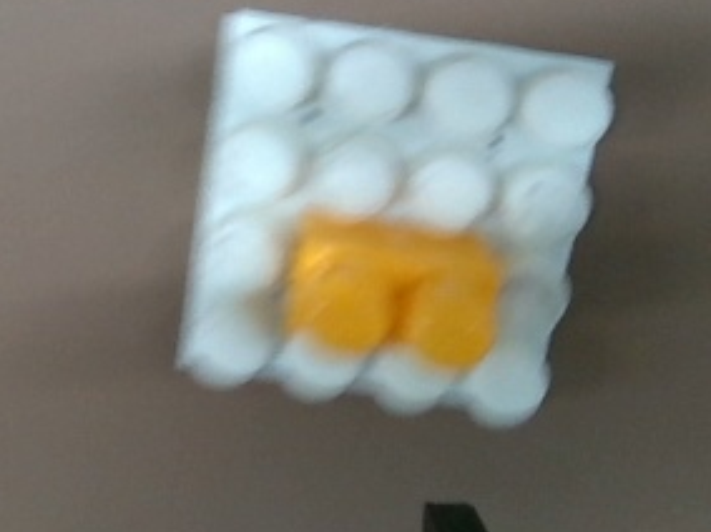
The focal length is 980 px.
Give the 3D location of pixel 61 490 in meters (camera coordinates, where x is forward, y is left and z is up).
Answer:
(0.372, 0.113, -0.086)

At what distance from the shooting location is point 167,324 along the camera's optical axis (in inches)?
13.91

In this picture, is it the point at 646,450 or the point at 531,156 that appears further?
the point at 646,450

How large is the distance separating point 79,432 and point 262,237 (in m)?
0.111

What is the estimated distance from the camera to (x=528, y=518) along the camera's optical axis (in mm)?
392

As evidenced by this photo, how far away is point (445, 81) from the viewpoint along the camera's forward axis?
0.313 metres

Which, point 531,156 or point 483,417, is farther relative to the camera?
point 483,417

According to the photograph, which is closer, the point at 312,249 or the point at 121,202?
the point at 312,249

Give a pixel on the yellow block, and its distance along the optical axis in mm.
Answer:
(395, 292), 304 mm

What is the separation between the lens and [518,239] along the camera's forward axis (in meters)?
0.335

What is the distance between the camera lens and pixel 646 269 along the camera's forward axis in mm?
363

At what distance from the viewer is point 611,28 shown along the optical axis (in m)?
0.332

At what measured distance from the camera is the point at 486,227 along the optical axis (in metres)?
0.335

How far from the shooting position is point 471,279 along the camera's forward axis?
0.986ft

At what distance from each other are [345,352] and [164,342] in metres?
0.083

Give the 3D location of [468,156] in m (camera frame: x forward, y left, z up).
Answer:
(0.323, -0.036, 0.036)

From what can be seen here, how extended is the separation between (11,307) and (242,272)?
91 mm

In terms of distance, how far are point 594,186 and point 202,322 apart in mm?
143
